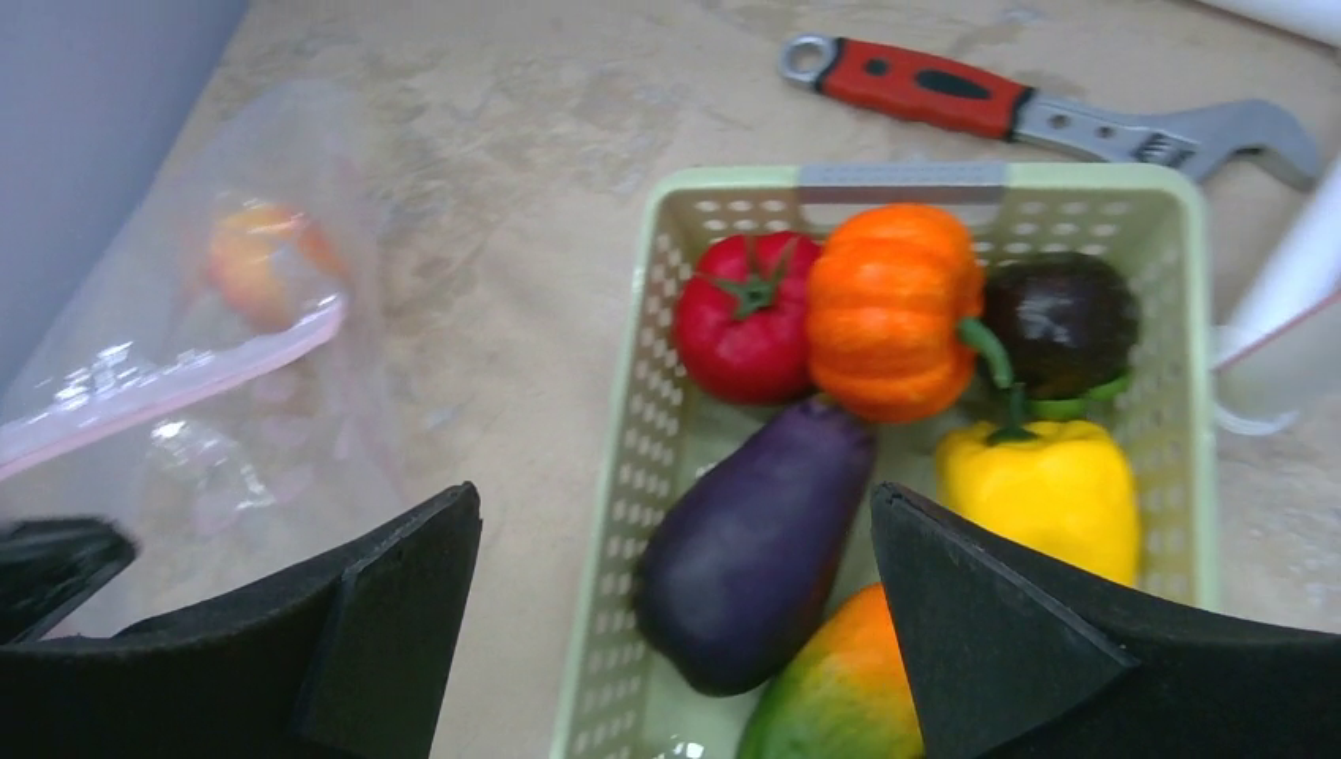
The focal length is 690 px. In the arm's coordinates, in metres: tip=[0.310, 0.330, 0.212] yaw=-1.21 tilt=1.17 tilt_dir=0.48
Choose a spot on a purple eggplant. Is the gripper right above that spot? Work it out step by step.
Purple eggplant: pixel (737, 565)
Spot straight below the gripper: (768, 562)
Gap right in the image ~ -0.012 m
Gap up in the image ~ 0.000 m
Image right, in the arm's axes = (cos(yaw), sin(yaw)) = (cos(-1.21), sin(-1.21)) = (0.353, -0.936)
Image up, in the arm's axes = (-sin(yaw), cos(yaw)) = (0.936, 0.353)
Move = gap right * image right + gap up * image up = -0.012 * (0.353, -0.936) + 0.000 * (0.936, 0.353) = (-0.004, 0.011) m
Target = tip + move = (0.310, 0.330) + (-0.004, 0.011) = (0.306, 0.341) m
Distance to move = sqrt((-0.004)**2 + 0.011**2) = 0.012 m
Lined up (within 0.02 m)? 0.012 < 0.02, so yes
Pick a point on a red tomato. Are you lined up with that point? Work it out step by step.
Red tomato: pixel (742, 347)
Spot straight below the gripper: (768, 562)
Gap right in the image ~ -0.007 m
Gap up in the image ~ 0.087 m
Image right, in the arm's axes = (cos(yaw), sin(yaw)) = (cos(-1.21), sin(-1.21)) = (0.353, -0.936)
Image up, in the arm's axes = (-sin(yaw), cos(yaw)) = (0.936, 0.353)
Move = gap right * image right + gap up * image up = -0.007 * (0.353, -0.936) + 0.087 * (0.936, 0.353) = (0.079, 0.037) m
Target = tip + move = (0.310, 0.330) + (0.079, 0.037) = (0.389, 0.367) m
Distance to move = sqrt(0.079**2 + 0.037**2) = 0.087 m
Lined up (within 0.02 m)? 0.087 >= 0.02, so no
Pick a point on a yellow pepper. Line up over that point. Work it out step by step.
Yellow pepper: pixel (1036, 478)
Spot straight below the gripper: (768, 562)
Gap right in the image ~ 0.097 m
Gap up in the image ~ 0.027 m
Image right, in the arm's axes = (cos(yaw), sin(yaw)) = (cos(-1.21), sin(-1.21)) = (0.353, -0.936)
Image up, in the arm's axes = (-sin(yaw), cos(yaw)) = (0.936, 0.353)
Move = gap right * image right + gap up * image up = 0.097 * (0.353, -0.936) + 0.027 * (0.936, 0.353) = (0.060, -0.081) m
Target = tip + move = (0.310, 0.330) + (0.060, -0.081) = (0.370, 0.249) m
Distance to move = sqrt(0.060**2 + (-0.081)**2) = 0.101 m
Lined up to begin with (within 0.02 m)? 0.101 >= 0.02, so no
